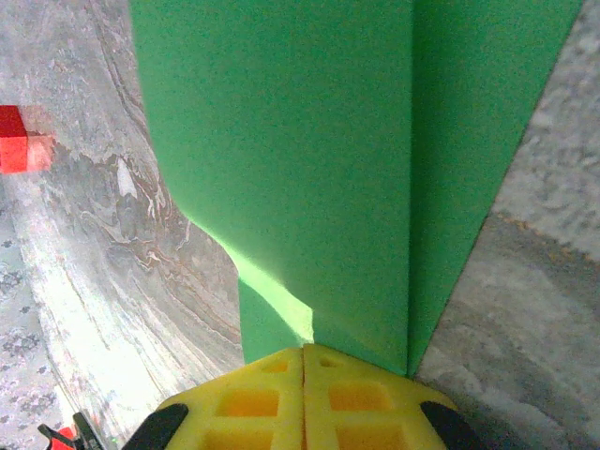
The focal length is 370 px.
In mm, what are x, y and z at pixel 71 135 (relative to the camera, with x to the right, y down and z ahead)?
(-135, -53, 213)

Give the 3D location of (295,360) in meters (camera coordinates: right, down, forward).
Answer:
(-0.001, 0.030, 0.081)

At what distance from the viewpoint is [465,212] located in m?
0.058

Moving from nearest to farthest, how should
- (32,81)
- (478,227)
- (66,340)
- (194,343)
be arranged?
(478,227), (194,343), (32,81), (66,340)

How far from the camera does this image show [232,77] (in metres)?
0.091

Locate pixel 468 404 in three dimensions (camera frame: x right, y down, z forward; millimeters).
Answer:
(30, 32, 65)

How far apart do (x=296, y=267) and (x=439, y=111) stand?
0.049 metres

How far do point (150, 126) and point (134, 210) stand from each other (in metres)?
0.048

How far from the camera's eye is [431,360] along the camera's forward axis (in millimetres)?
69

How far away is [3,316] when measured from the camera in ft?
1.928

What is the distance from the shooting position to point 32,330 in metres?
0.615

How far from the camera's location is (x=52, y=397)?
0.649m

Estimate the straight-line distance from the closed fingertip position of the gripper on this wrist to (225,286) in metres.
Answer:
0.040

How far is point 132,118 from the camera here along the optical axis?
0.472 ft

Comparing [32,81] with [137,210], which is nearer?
[137,210]

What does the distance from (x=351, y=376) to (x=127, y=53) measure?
5.29 inches

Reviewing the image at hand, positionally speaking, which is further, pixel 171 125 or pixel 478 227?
pixel 171 125

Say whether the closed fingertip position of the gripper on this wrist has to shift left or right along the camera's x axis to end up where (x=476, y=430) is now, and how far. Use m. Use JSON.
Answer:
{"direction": "right", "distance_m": 0.031}

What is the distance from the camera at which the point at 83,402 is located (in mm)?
440

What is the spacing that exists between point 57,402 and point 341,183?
80.5cm

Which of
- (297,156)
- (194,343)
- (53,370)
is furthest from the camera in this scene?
(53,370)

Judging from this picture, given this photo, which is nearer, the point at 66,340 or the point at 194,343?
the point at 194,343

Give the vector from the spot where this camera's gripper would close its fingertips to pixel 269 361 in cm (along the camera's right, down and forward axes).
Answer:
(-0.8, -0.5, -1.2)

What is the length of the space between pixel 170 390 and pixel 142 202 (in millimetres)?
100

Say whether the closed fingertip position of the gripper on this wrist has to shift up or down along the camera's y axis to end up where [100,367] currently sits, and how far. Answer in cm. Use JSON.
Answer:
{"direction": "down", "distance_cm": 8.5}

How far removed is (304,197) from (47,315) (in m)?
0.574

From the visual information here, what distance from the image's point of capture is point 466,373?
2.53 inches
